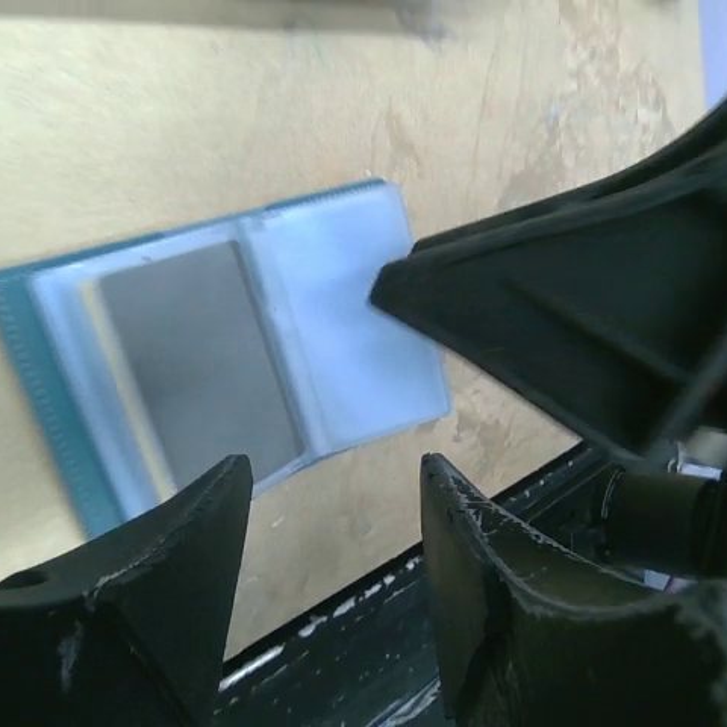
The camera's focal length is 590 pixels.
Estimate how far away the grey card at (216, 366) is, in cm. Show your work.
Physical size ~ 4.9 cm
Edge pixels: (138, 392), (270, 349)
Size in pixels = sqrt((270 - 138)**2 + (392 - 349)**2) = 139 px
Depth = focal length * physical size / size in pixels = 590 * 4.9 / 139 = 20.8 cm
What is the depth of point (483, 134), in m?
0.32
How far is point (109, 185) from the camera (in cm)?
19.3
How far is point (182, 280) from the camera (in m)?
0.20
